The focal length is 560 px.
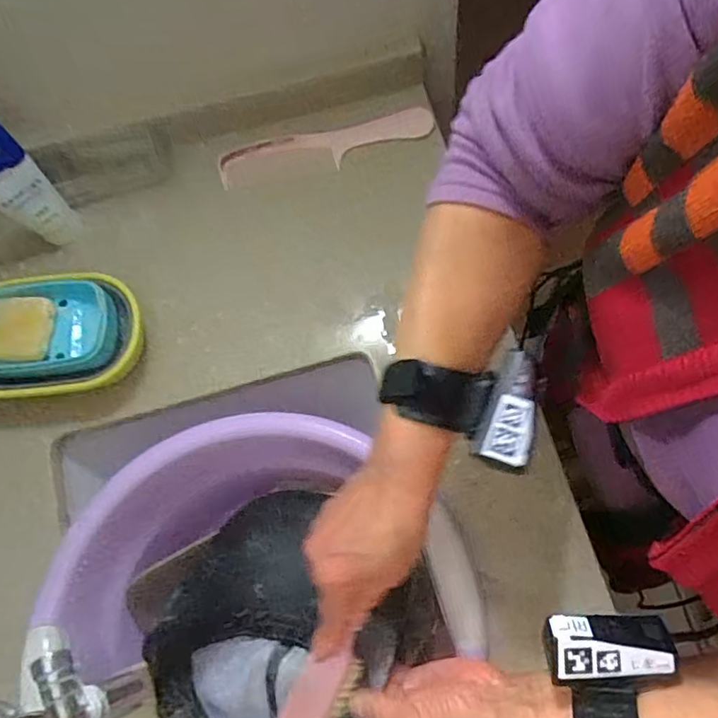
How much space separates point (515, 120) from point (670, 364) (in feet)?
0.46

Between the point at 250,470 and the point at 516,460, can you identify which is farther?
the point at 250,470

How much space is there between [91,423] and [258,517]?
0.18 m

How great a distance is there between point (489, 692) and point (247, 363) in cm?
34.2

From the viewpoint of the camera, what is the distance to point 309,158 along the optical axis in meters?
0.60

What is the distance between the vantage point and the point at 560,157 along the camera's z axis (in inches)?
10.58

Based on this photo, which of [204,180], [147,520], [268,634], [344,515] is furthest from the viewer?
[204,180]

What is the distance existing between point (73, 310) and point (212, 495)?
203 mm

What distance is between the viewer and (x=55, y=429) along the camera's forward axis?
0.52 meters

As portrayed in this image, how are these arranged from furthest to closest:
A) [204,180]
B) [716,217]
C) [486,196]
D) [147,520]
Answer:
[204,180] → [147,520] → [486,196] → [716,217]

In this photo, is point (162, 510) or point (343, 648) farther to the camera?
point (162, 510)

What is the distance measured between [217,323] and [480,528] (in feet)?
1.02

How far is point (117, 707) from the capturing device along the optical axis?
33.1 cm

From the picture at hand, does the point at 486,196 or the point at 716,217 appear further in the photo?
the point at 486,196

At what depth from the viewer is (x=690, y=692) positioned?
0.878 ft

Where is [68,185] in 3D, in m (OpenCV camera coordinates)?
(-0.280, -0.165, 0.600)

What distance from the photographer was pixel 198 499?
0.51 m

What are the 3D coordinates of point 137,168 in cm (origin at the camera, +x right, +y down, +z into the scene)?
(-21.3, -18.4, 59.6)

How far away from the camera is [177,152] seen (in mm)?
598

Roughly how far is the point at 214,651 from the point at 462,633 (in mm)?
194

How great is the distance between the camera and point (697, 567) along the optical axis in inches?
9.15

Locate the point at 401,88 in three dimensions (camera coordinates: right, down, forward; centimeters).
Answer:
(4.8, -28.0, 60.9)

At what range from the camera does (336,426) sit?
478 mm
